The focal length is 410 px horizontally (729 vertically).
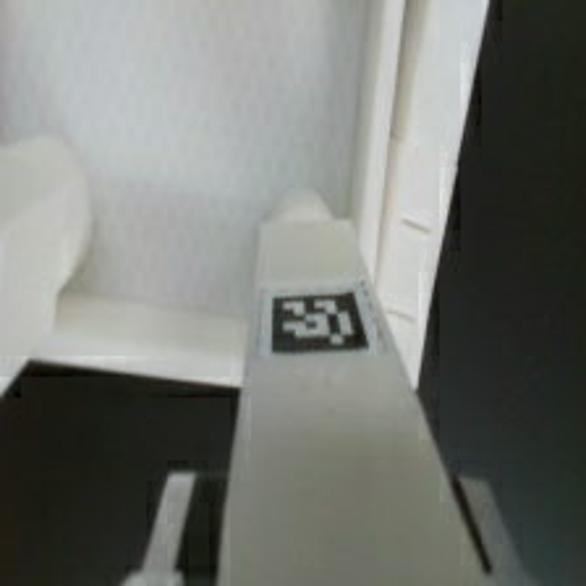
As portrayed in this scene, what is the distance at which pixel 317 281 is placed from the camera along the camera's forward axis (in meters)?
0.107

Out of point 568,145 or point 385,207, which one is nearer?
point 385,207

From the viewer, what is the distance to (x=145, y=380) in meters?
0.185

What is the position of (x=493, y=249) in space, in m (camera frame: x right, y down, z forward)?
(0.087, -0.010, 0.184)

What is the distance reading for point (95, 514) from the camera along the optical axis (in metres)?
0.195

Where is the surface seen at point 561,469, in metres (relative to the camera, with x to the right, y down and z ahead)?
(0.131, 0.051, 0.206)

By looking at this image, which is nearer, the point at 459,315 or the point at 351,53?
the point at 351,53

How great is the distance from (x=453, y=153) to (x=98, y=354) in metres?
0.134

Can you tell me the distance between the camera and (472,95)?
0.566 feet

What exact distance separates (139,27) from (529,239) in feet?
0.563

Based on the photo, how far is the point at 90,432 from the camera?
188 millimetres

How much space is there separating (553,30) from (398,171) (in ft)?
0.265

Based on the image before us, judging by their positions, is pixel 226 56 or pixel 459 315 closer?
pixel 226 56

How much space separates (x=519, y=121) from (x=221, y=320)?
13.5 cm

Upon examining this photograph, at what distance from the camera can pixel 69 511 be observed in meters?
0.194

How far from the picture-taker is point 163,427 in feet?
0.622

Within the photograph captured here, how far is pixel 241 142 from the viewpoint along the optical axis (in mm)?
169
